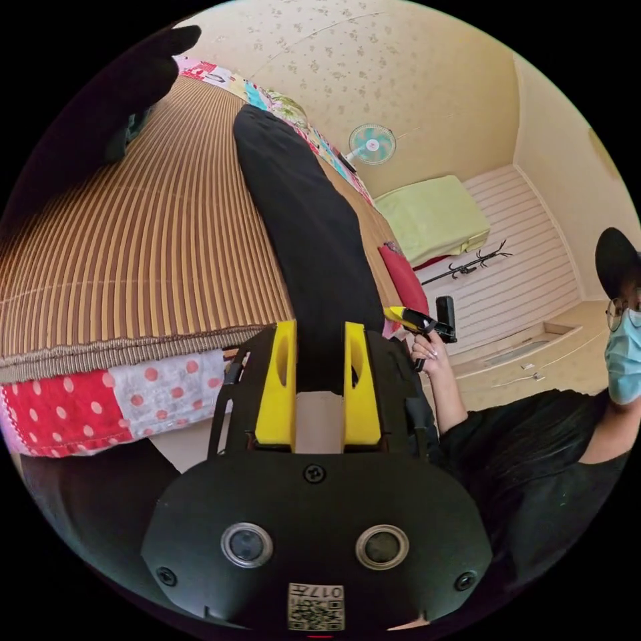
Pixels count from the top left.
[request] What's the depth to the surface at (196, 392), in feet?
[reply] 0.4 feet
[request] How far apart are the red garment at (404, 284) and the surface at (389, 216) in real space, point to point, in feet?
[reply] 5.7 feet
[request] Give me the depth of the red garment at (404, 284). I need it in feet.
[reply] 2.4 feet
[request] Depth to the surface at (389, 216), please. I need it in feet.
[reply] 6.4 feet
[request] between the surface at (391, 183) and the surface at (255, 316) which is further from camera
[reply] the surface at (391, 183)
